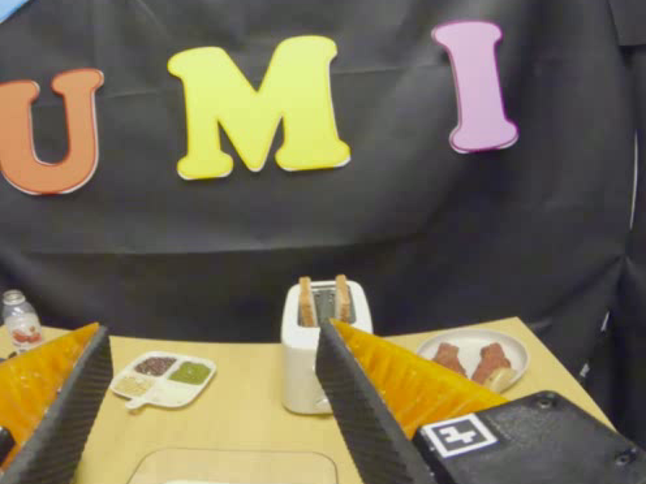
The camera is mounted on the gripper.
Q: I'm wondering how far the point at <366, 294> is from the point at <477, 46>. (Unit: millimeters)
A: 673 millimeters
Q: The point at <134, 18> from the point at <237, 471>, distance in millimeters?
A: 981 millimeters
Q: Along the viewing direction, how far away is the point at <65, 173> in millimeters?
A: 779 millimeters
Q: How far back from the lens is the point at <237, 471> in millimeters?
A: 480 millimeters
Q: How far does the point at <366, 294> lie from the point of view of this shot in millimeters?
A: 934 millimeters
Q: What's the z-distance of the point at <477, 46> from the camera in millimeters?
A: 806 millimeters
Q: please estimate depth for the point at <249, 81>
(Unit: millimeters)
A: 799 millimeters
